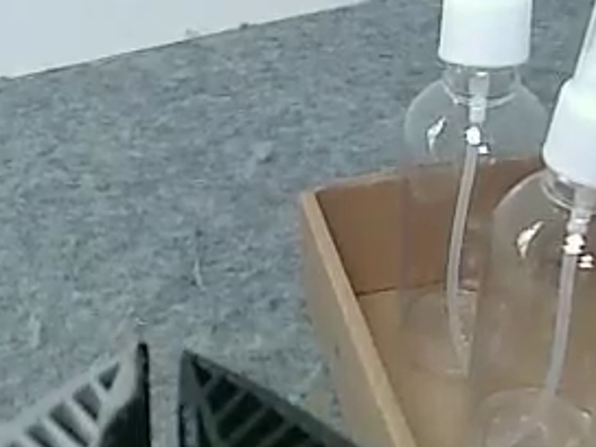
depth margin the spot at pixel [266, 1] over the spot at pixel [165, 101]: 7 centimetres
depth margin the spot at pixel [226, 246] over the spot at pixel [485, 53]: 8 centimetres
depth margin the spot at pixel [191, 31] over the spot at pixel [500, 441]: 18 centimetres
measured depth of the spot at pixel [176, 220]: 34 centimetres
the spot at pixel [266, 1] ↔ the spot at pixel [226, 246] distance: 17 centimetres
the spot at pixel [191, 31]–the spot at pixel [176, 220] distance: 15 centimetres
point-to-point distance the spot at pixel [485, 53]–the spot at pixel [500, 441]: 11 centimetres
